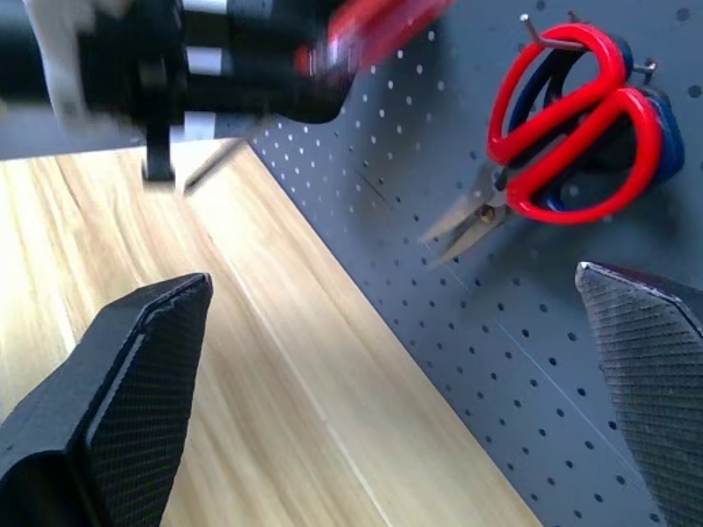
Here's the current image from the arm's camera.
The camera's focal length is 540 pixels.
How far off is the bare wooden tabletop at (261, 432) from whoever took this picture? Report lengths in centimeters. Maybe 37.2 centimeters.
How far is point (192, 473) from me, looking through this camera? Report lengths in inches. Its depth is about 13.4 inches.
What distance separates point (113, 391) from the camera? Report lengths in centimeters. 6.5 centimeters or so.
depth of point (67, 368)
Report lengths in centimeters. I'd estimate 6.7 centimeters.
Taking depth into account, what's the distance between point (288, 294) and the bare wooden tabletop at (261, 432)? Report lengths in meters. Roughly 0.136 meters.
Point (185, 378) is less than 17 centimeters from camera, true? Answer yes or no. yes
